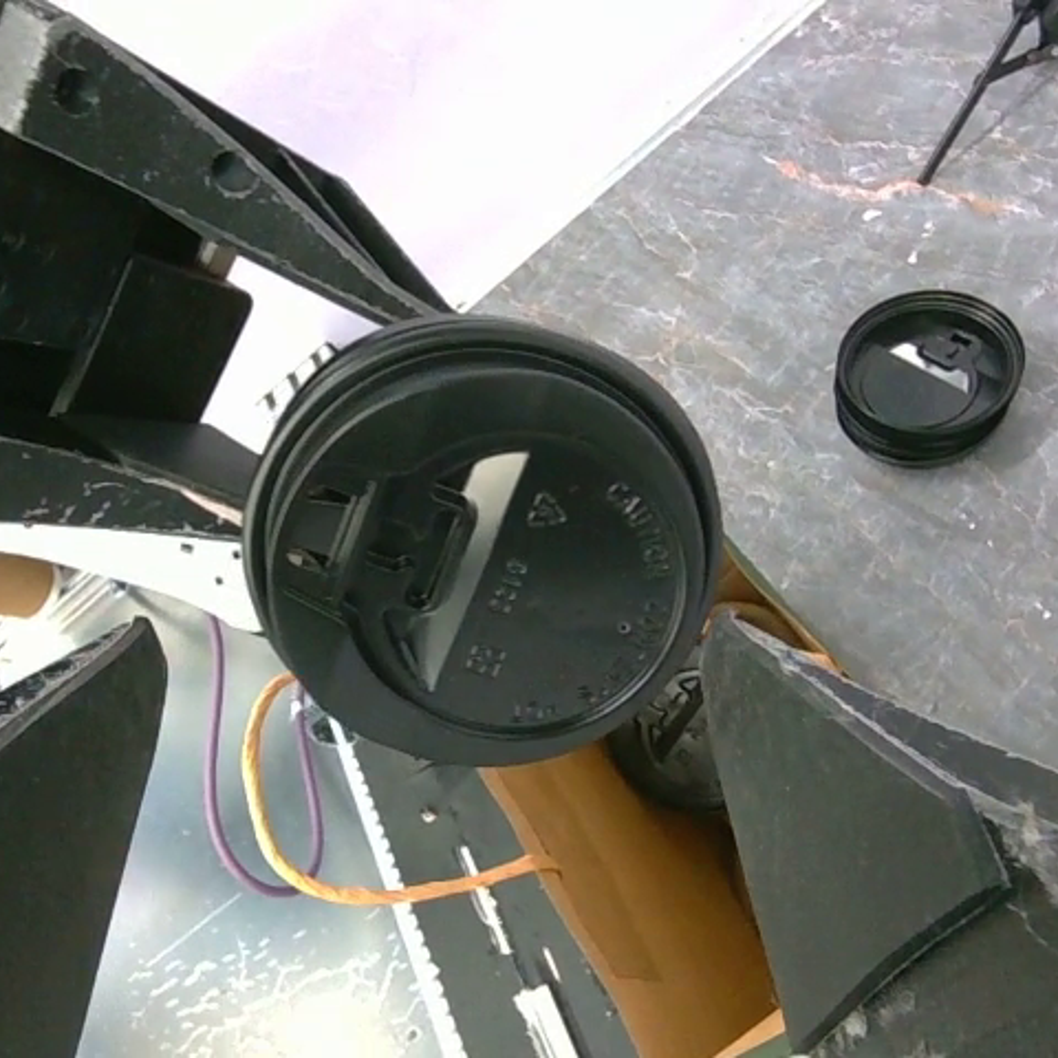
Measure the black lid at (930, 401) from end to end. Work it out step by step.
Real size ≈ 10.0 cm
Opposite edges: (930, 292), (930, 466)
Apparent size = 466 - 292 = 174 px
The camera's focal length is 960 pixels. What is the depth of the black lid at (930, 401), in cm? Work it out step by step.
Distance from the camera = focal length × real size / apparent size = 960 × 10.0 / 174 = 55.2 cm
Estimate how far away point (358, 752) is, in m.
0.691
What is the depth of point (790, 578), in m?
0.569
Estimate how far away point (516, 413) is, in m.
0.158
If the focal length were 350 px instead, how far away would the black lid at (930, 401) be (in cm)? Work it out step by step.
Distance from the camera = focal length × real size / apparent size = 350 × 10.0 / 174 = 20.1 cm
